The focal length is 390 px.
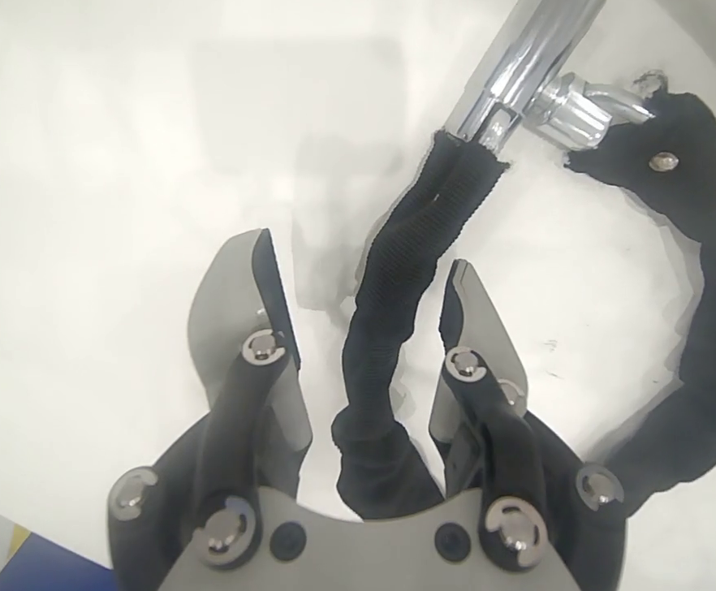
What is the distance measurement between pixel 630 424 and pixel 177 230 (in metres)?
0.209

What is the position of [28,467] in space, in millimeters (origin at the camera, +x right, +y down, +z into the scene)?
(-201, 105, 237)

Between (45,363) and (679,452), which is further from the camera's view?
(45,363)

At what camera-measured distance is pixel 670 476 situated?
0.151 m

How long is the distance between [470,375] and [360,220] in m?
0.074

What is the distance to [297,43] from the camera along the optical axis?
118mm

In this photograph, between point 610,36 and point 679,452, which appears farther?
point 679,452

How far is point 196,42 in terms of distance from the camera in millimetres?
121

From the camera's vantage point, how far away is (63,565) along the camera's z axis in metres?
0.668

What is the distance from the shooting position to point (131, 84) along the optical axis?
12.9cm

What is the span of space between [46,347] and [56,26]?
142mm

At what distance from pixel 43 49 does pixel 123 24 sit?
33 mm

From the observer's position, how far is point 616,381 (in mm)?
158

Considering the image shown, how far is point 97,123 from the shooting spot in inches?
5.35

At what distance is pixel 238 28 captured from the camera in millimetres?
118

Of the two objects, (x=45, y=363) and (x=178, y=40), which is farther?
(x=45, y=363)

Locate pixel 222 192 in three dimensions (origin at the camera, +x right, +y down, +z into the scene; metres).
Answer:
(-0.050, -0.038, 0.144)
